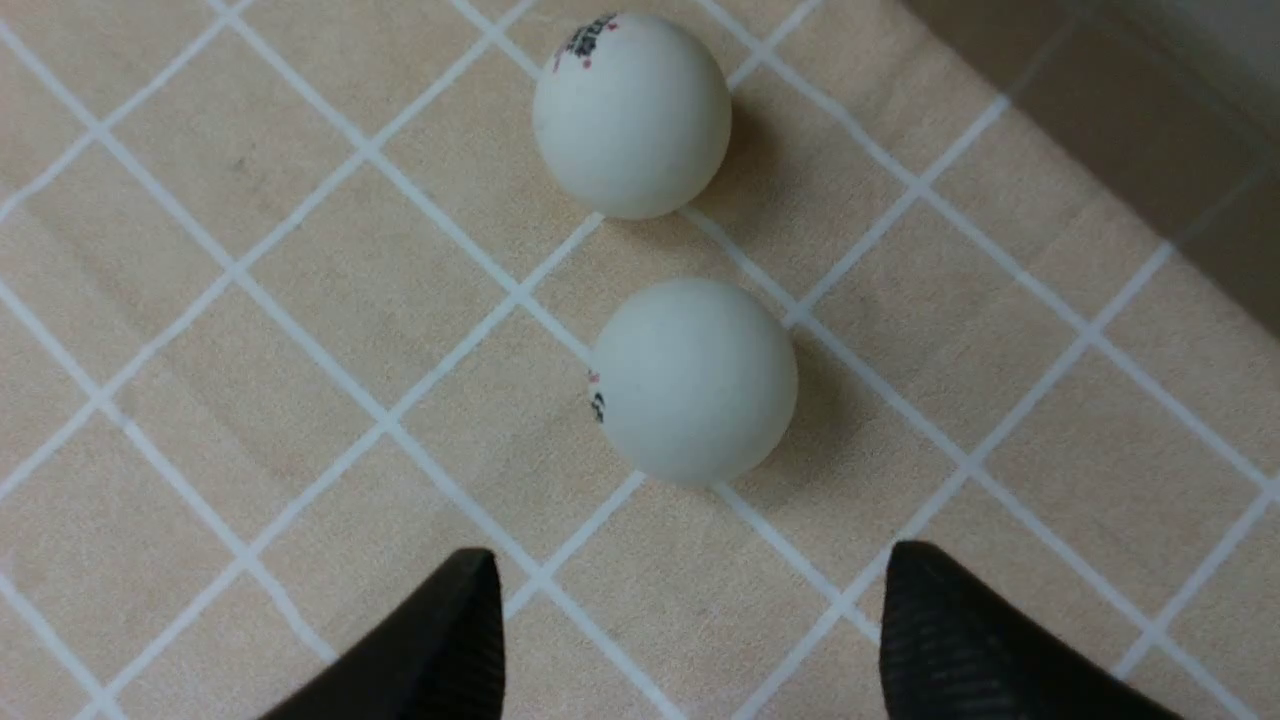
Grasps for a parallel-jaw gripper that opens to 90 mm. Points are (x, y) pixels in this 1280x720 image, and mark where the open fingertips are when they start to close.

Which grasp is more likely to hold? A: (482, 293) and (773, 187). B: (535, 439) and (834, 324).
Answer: B

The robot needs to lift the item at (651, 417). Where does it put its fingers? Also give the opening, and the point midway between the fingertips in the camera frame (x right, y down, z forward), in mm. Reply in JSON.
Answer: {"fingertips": [[546, 375], [843, 418]], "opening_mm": 62, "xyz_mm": [7, 4, 188]}

